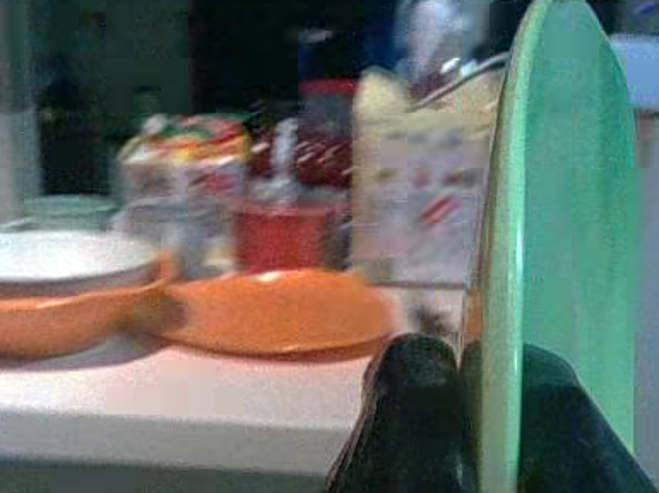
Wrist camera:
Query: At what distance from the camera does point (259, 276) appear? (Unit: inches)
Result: 29.1
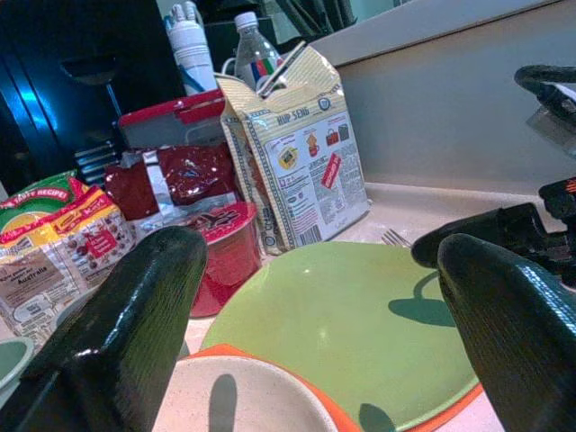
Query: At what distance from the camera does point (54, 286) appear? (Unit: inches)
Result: 14.9
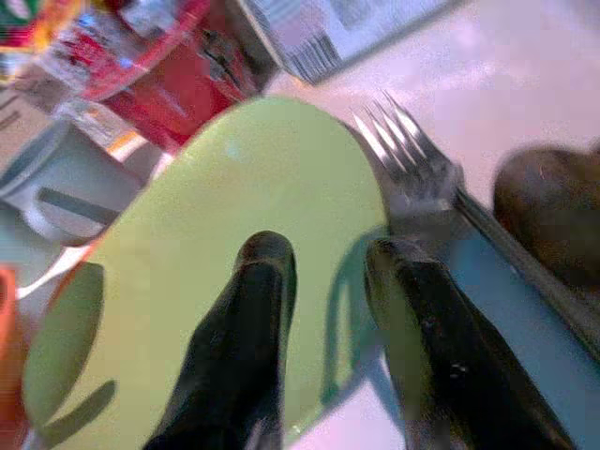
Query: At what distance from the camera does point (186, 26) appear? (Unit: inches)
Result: 9.7
